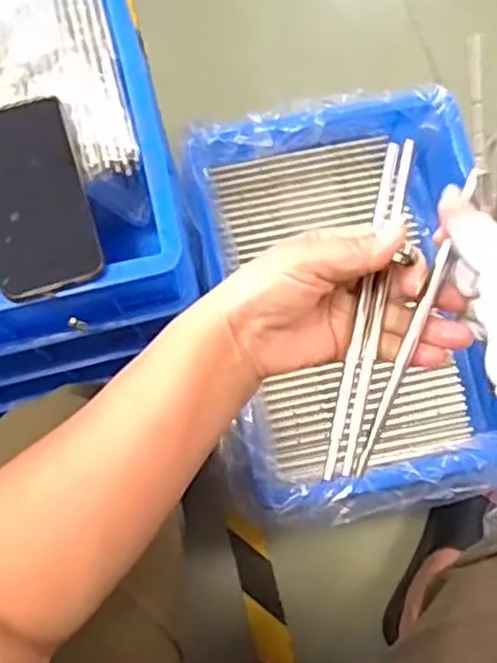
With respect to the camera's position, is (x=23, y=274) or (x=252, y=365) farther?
(x=23, y=274)

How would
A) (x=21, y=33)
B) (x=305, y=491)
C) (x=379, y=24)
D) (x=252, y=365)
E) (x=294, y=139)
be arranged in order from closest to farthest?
1. (x=252, y=365)
2. (x=21, y=33)
3. (x=305, y=491)
4. (x=294, y=139)
5. (x=379, y=24)

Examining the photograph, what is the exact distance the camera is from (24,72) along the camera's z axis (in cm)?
55.7

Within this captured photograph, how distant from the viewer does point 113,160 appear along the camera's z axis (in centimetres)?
53.7

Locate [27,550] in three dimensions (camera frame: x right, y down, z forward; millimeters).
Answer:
(-107, 106, 333)

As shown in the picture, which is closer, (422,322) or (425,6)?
(422,322)

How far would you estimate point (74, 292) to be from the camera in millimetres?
504

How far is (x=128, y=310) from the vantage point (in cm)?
58.3

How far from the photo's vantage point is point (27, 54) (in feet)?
1.828

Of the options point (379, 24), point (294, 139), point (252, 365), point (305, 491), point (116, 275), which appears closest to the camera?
point (252, 365)

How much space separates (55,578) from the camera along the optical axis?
0.337m

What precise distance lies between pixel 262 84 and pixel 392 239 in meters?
0.738

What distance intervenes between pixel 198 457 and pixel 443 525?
517mm

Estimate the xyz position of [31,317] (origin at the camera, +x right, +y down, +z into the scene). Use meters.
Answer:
(-0.170, -0.011, 0.541)

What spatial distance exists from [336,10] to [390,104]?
0.373 m

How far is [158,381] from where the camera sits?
377mm

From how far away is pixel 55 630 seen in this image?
347mm

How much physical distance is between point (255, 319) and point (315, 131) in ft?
1.432

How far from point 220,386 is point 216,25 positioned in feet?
2.711

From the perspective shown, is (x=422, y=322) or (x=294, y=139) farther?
(x=294, y=139)

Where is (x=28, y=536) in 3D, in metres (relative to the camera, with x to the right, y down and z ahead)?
(-0.107, 0.100, 0.335)

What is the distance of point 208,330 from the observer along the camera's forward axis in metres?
0.384

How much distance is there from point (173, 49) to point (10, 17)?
517 millimetres
